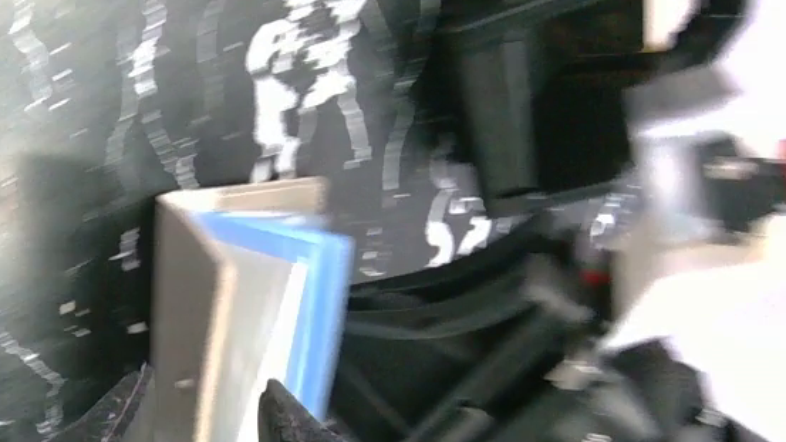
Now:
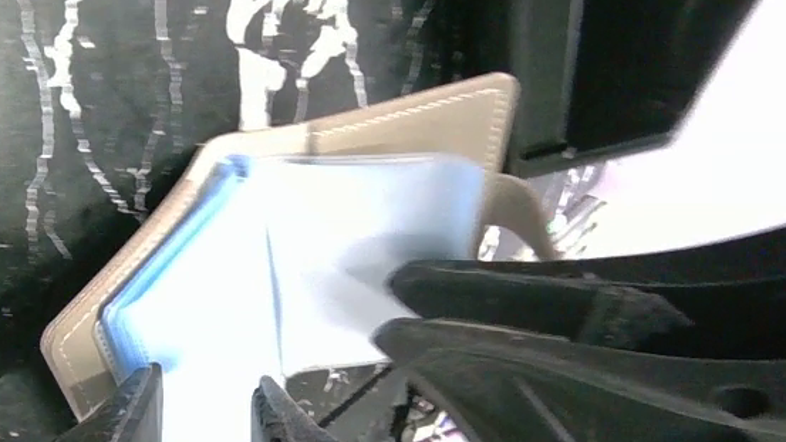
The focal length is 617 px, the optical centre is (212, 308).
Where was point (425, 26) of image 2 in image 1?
[414, 87]
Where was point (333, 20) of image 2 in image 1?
[333, 68]
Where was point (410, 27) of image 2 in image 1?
[398, 86]
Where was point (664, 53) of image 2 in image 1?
[620, 124]
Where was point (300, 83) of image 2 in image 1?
[306, 109]
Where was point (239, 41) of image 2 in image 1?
[260, 71]
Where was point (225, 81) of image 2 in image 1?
[249, 95]
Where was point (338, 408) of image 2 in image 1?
hidden
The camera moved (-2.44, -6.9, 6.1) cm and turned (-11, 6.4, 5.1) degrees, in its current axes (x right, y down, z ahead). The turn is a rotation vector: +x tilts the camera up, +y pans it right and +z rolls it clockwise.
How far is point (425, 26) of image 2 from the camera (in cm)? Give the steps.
Same point in image 1: (414, 87)
Lens distortion: small
Without the rotation = (414, 87) rotated by (11, -6.4, -5.1) degrees = (328, -65)
Parallax in x = 328 − 425 = -97 px
Pixels from centre = 328 − 212 = 116 px
Depth = (focal length × move right − pixels from centre × move ahead) / parallax = (617 × (-2.44) − 116 × 6.1) / (-97) = (-1505.48 − 707.6) / (-97) = -2213.08 / (-97) = 22.8 cm
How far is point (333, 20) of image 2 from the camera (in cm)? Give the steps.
Same point in image 1: (333, 68)
Lens distortion: small
Without the rotation = (333, 68) rotated by (11, -6.4, -5.1) degrees = (242, -84)
Parallax in y = -84 − 20 = -104 px
Pixels from centre = -84 − 308 = -392 px
Depth = (focal length × move down − pixels from centre × move ahead) / parallax = (617 × (-6.9) − (-392) × 6.1) / (-104) = (-4257.3 − (-2391.2)) / (-104) = -1866.1 / (-104) = 17.9 cm
